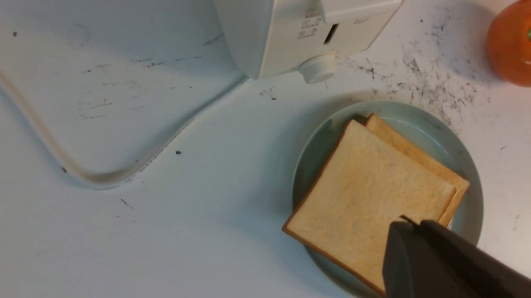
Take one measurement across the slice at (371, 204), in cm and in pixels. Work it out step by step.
Actual size ≈ 11.4 cm
Opposite edges: (335, 262), (404, 154)
Size in the image = sqrt((404 - 335)^2 + (262 - 154)^2) = 128 px
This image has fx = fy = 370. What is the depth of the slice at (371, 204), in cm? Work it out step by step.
Depth = focal length * actual size / size in the image = 370 * 11.4 / 128 = 33.0 cm
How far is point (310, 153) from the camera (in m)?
0.351
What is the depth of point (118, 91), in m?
0.337
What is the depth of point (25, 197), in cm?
31.0
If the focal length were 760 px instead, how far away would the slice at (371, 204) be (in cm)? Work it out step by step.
Depth = focal length * actual size / size in the image = 760 * 11.4 / 128 = 67.7 cm
